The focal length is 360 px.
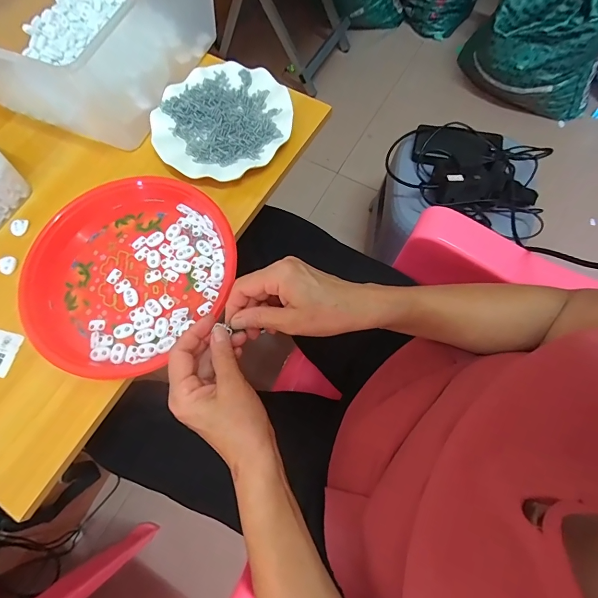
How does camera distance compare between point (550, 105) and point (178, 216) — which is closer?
point (178, 216)

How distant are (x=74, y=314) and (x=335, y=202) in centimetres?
73.8

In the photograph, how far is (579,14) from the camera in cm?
76.5

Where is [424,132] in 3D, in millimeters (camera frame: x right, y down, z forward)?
(231, -306, 663)

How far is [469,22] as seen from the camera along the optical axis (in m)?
1.08

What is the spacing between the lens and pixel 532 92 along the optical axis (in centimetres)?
93.2

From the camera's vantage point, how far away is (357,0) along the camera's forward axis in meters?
1.06

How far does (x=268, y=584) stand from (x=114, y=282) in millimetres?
337

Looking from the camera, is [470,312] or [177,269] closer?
[470,312]

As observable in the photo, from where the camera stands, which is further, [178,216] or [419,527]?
[178,216]

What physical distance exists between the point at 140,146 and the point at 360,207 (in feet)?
2.11

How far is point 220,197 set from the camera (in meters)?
0.46

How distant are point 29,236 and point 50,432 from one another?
243mm

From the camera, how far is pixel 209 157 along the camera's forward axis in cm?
46.5

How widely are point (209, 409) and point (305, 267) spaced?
0.15 metres

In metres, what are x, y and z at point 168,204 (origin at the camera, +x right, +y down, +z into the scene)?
(-0.164, -0.119, 0.454)

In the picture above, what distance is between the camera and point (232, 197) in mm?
460

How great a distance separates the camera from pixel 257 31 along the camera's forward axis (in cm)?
103.2

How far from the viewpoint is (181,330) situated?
398 millimetres

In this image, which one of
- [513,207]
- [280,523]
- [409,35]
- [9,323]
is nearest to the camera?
[280,523]

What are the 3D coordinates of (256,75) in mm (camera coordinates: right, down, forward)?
(-58, -303, 489)

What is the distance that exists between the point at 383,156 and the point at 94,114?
823mm

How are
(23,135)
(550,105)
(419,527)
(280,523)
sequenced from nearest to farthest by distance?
(419,527)
(280,523)
(23,135)
(550,105)
